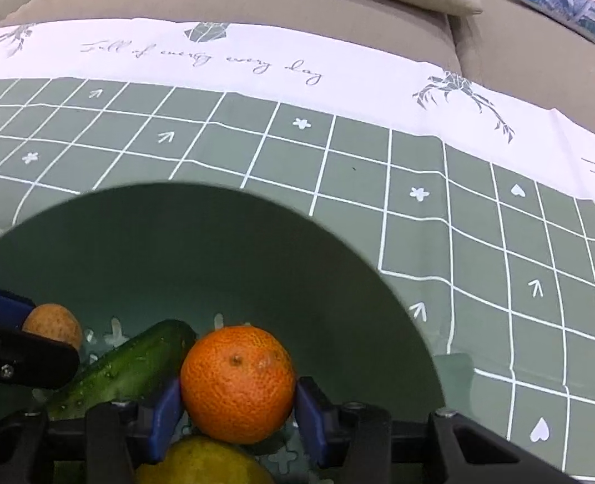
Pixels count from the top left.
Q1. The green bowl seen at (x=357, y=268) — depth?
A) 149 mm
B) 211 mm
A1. A

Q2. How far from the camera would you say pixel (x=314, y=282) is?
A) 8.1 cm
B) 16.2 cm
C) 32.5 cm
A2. B

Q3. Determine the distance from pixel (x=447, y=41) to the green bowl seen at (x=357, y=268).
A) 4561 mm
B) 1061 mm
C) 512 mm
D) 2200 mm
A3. C

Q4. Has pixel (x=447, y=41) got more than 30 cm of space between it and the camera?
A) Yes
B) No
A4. A

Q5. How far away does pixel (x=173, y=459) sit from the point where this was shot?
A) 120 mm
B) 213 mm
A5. A

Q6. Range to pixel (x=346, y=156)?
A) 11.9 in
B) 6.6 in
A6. A

